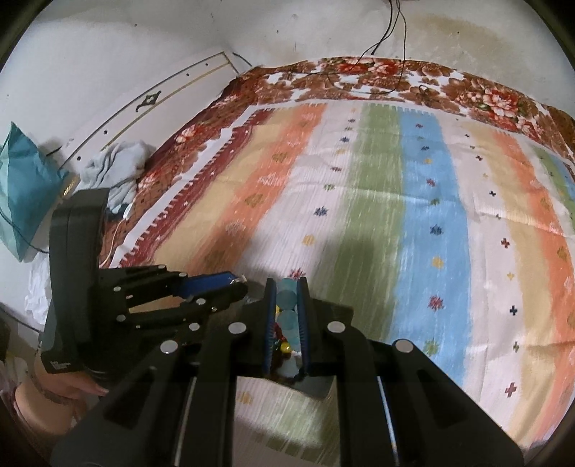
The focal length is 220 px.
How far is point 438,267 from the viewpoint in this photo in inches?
9.94

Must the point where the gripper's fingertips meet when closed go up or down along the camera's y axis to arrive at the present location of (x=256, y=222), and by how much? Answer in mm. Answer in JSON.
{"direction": "up", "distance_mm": 54}

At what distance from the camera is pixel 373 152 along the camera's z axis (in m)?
0.43

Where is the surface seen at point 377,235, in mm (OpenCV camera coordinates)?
(134, 4, 312)

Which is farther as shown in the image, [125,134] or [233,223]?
[125,134]

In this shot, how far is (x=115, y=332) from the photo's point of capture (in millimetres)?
92

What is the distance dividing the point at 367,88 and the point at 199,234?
755mm

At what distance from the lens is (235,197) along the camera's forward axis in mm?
435

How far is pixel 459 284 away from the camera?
0.23m

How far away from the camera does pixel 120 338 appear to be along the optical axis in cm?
9.0

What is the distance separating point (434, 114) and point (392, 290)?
58.9cm

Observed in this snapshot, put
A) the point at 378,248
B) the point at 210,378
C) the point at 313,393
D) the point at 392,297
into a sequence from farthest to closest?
1. the point at 378,248
2. the point at 392,297
3. the point at 313,393
4. the point at 210,378

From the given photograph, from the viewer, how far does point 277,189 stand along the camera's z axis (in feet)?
1.38

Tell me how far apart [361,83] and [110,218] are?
97.5cm

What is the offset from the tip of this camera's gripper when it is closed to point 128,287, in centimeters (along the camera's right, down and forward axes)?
(-13.0, 0.8, 1.2)

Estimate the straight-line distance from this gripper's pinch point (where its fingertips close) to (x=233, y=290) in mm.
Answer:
68

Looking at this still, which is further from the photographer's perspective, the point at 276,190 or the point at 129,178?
the point at 129,178

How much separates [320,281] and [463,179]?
1.166 feet

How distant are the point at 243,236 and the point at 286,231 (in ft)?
0.24

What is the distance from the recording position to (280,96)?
0.75 m

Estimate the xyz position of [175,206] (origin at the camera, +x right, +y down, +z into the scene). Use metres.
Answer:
(-0.259, -0.060, 0.464)

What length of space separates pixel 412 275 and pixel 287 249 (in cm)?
18.6

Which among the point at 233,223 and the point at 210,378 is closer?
the point at 210,378

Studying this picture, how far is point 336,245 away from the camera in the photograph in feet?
1.04

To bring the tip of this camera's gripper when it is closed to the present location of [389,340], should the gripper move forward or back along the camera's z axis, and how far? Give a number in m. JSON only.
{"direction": "forward", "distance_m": 0.088}

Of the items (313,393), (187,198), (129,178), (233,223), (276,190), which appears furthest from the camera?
(129,178)

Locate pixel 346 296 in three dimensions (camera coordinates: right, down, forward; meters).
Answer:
(0.077, 0.082, 0.269)
